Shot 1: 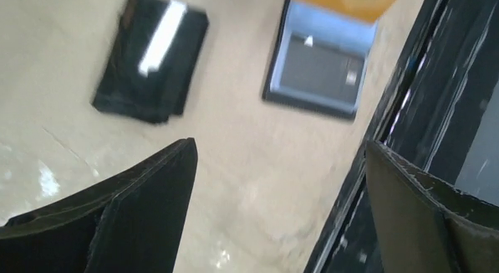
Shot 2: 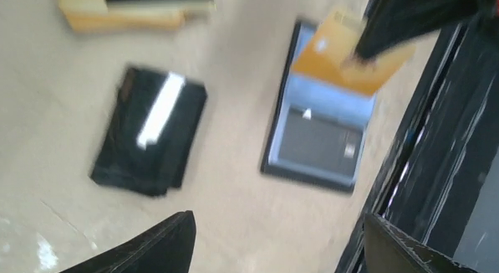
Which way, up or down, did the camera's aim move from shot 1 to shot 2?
up

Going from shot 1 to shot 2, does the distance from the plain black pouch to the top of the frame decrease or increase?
increase

